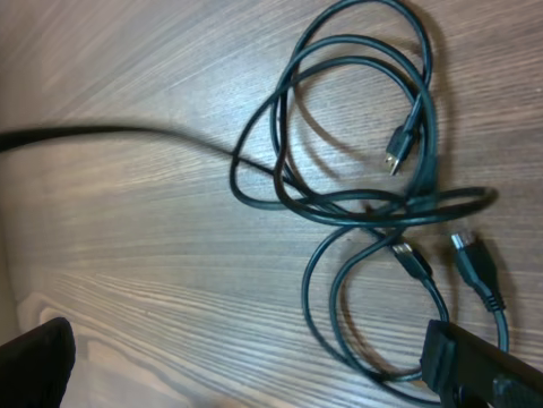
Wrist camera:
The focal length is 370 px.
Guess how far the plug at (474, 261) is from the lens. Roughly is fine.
That's 22 cm.
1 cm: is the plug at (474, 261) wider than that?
Yes
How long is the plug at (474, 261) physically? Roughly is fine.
It measures roughly 5 cm.
